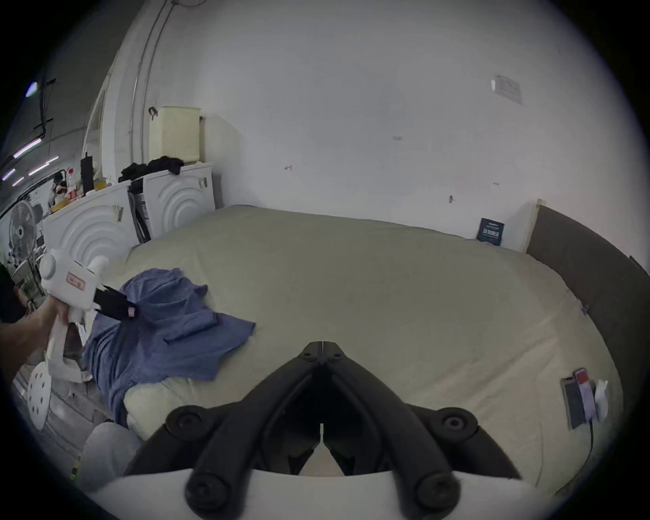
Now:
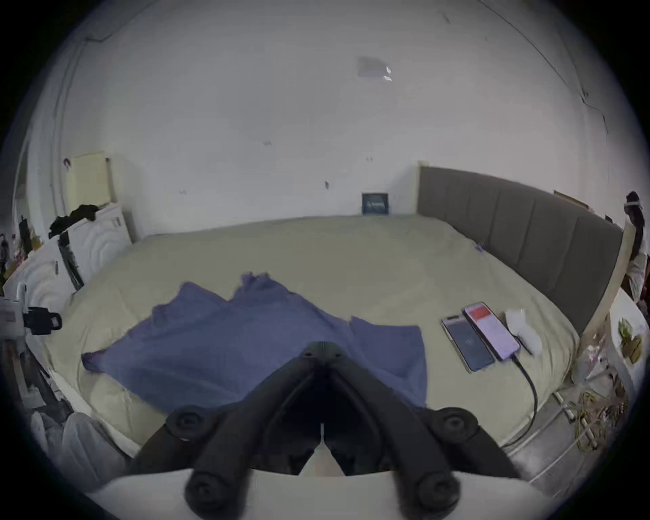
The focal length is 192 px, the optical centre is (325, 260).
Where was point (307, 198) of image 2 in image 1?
[427, 209]
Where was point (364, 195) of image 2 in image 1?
[483, 220]
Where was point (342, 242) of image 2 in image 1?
[477, 273]
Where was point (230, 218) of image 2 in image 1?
[338, 208]
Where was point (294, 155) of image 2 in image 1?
[423, 159]
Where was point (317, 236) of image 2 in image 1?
[448, 258]
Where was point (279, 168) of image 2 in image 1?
[404, 168]
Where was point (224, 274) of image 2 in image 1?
[358, 281]
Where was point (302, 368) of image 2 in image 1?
on the gripper
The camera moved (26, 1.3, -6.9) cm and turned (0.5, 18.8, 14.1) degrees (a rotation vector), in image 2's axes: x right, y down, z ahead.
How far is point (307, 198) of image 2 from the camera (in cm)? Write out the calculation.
Same point in image 1: (427, 209)
Lens distortion: too large to triangulate
Estimated depth ≈ 115.2 cm
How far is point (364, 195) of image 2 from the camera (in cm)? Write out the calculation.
Same point in image 1: (483, 220)
Lens distortion: too large to triangulate
Estimated depth ≈ 117.0 cm
